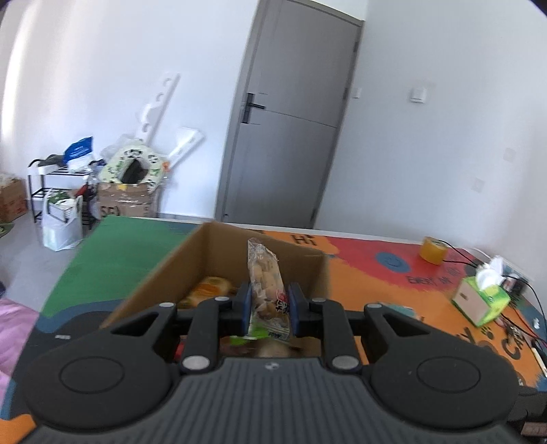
Which is the far one, point (148,285) or point (300,169)?
A) point (300,169) B) point (148,285)
-> A
Could you work out the distance between point (160,291) and point (82,275)?
A) 12.9cm B) 18.6cm C) 26.8cm
-> B
how much further back is point (82,275) compared to point (160,291)
A) 15.2cm B) 7.8cm
-> B
Can you tell me whether point (337,337) or point (259,272) is closer to the camera?
A) point (337,337) B) point (259,272)
-> A
